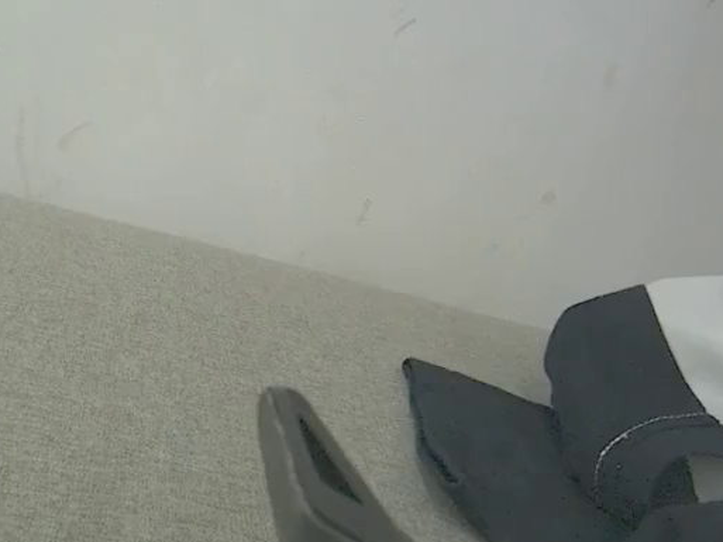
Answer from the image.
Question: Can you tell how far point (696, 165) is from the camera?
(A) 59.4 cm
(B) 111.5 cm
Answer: (A) 59.4 cm

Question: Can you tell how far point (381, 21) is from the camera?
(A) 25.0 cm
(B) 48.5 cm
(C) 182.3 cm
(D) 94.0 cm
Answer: (B) 48.5 cm

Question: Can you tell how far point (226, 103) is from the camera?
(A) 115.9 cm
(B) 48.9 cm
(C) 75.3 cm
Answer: (B) 48.9 cm

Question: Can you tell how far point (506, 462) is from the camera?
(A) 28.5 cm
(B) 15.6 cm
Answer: (A) 28.5 cm

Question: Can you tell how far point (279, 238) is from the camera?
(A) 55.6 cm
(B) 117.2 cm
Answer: (A) 55.6 cm

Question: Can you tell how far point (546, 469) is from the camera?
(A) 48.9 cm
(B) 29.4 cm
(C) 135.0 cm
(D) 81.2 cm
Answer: (B) 29.4 cm

